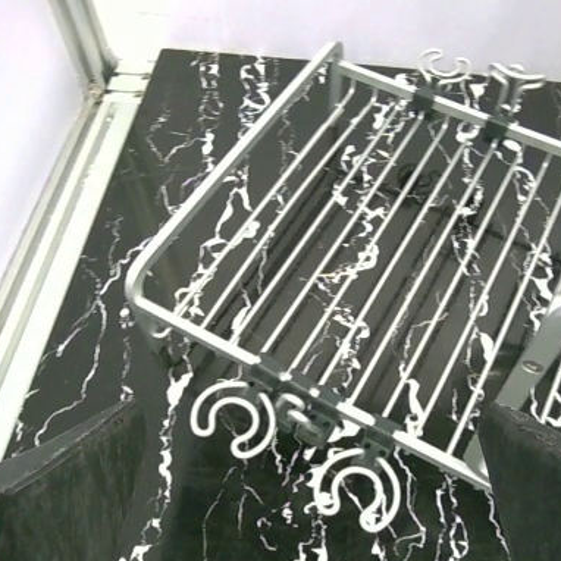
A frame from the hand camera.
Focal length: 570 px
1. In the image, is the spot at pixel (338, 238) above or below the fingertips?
above
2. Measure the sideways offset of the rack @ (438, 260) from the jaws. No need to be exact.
10 centimetres right
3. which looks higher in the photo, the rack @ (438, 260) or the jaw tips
the rack @ (438, 260)
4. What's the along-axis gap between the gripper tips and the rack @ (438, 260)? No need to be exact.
around 29 centimetres
